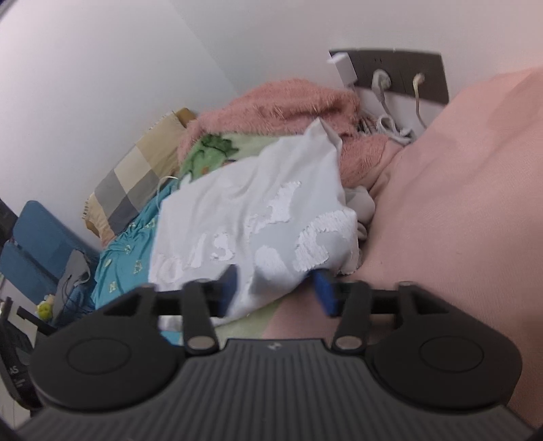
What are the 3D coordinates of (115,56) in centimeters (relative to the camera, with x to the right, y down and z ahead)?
(-82.6, -79.7, 92.0)

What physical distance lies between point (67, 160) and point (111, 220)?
50.3 centimetres

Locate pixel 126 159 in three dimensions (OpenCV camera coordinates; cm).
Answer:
(-72.3, -25.1, 105.5)

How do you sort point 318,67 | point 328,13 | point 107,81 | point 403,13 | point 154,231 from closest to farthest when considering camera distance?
point 403,13 < point 328,13 < point 318,67 < point 154,231 < point 107,81

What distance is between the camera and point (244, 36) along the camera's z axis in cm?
68.1

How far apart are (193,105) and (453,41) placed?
1.268 m

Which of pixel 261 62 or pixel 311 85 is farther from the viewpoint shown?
pixel 261 62

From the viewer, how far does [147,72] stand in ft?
3.412

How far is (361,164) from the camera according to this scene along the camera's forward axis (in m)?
0.340

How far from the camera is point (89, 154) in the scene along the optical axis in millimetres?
1085

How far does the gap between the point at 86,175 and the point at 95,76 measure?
0.559 metres

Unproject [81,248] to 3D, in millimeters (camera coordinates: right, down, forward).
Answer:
(-1242, 242, 1252)

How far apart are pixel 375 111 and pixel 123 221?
1090mm

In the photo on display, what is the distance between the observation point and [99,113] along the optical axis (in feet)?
3.335

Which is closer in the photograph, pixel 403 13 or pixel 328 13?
pixel 403 13

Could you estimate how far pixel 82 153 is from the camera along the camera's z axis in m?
1.062

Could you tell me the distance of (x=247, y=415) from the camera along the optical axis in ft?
0.115

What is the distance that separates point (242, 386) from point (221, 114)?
1.435 feet

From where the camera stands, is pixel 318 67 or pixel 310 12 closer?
pixel 310 12

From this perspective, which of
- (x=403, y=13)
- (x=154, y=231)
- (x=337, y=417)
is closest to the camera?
(x=337, y=417)

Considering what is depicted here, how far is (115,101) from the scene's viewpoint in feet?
3.389

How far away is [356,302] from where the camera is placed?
78mm

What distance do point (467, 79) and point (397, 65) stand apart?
12.6 cm
